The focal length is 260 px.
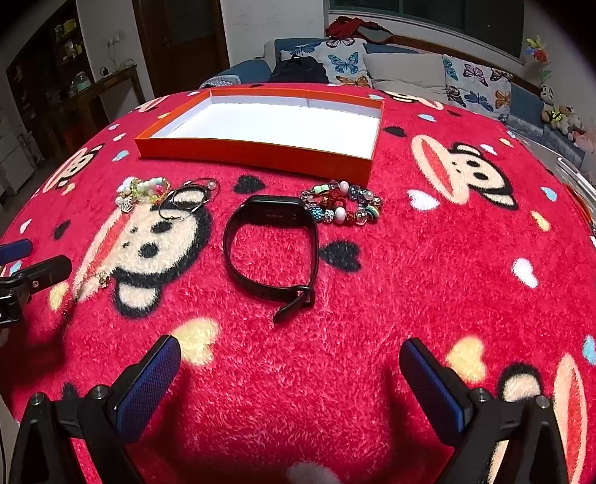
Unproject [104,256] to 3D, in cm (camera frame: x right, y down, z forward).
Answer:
(-17.2, 0.9, 18.4)

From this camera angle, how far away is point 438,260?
16.7 cm

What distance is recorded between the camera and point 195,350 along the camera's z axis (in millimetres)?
129

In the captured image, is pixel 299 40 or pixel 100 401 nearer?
pixel 100 401

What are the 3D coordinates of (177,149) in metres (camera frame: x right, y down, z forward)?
(-0.139, -0.111, 0.265)

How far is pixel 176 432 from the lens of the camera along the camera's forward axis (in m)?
0.10

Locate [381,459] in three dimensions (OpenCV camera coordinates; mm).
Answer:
(41, 103, 86)

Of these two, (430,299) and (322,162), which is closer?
(430,299)

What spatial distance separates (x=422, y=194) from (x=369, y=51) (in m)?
1.75

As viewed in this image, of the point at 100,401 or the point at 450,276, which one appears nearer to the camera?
the point at 100,401

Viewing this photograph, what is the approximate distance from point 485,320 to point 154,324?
21.5 centimetres

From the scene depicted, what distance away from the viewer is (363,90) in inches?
17.42

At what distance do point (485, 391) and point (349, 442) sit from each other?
0.07m

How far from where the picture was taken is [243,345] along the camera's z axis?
13.2 cm

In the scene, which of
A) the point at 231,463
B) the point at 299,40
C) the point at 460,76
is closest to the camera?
the point at 231,463

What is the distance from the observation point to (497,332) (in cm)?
12.4

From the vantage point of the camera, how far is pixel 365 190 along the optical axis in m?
0.21

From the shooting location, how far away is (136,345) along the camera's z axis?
12.9 cm

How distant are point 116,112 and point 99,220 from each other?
2.90 meters

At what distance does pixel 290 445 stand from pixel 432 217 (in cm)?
19.5

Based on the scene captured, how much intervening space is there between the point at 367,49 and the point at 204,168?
5.767 ft

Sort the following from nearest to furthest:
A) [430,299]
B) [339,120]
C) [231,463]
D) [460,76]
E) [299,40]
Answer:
[231,463] < [430,299] < [339,120] < [460,76] < [299,40]

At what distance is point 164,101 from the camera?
1.727 feet
